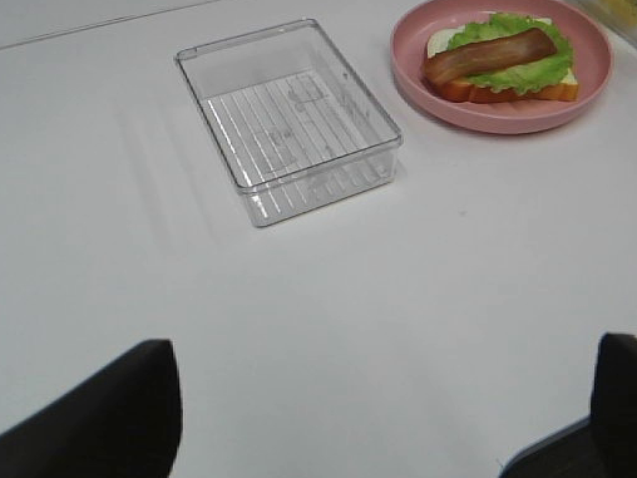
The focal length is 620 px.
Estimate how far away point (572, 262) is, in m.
0.451
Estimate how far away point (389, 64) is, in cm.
61.5
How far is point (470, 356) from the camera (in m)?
0.401
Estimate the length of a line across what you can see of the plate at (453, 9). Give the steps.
True size ≈ 20.2 cm
Edges: (391, 61), (611, 61)
Size in the image = 611 - 391 = 220 px
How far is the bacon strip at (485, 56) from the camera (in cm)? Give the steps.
True size ≈ 12.0 cm
Edges: (424, 72), (551, 39)
Size in the image = √((551 - 424)² + (72 - 39)²) = 131 px
Distance = focal length · true size / size in the image = 620 · 12.0 / 131 = 56.8 cm
